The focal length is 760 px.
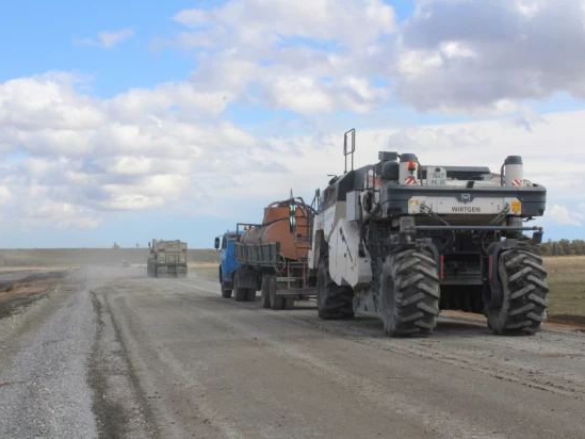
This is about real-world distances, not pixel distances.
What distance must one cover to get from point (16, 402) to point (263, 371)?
124 inches

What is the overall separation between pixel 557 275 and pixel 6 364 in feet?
101

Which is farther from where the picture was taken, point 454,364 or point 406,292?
point 406,292

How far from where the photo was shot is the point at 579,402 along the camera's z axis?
7.64m

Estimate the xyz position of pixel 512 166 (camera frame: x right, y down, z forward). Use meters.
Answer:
(4.05, -0.97, 13.93)

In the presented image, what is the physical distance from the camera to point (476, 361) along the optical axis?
1045 centimetres

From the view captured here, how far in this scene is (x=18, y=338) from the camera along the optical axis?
15.1 metres

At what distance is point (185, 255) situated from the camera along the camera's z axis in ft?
189

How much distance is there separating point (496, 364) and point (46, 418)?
5.76 metres

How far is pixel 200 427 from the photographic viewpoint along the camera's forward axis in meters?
7.04

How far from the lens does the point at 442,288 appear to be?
14798mm

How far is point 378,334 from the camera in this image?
47.3ft

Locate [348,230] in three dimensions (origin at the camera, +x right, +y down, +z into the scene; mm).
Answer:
(1185, 235, 15918)

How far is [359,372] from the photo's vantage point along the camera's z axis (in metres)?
9.77

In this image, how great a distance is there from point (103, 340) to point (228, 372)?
4.90 meters

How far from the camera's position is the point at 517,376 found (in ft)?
30.1

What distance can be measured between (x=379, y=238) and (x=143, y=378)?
6.40m

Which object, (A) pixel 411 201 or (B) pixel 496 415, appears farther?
(A) pixel 411 201

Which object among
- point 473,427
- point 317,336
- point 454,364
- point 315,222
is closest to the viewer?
point 473,427

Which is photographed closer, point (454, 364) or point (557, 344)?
point (454, 364)

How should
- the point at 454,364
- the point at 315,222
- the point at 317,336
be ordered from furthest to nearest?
the point at 315,222 → the point at 317,336 → the point at 454,364

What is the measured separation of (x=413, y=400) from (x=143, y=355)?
546cm

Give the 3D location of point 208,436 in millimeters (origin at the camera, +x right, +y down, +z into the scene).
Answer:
(-741, 1911, 6711)
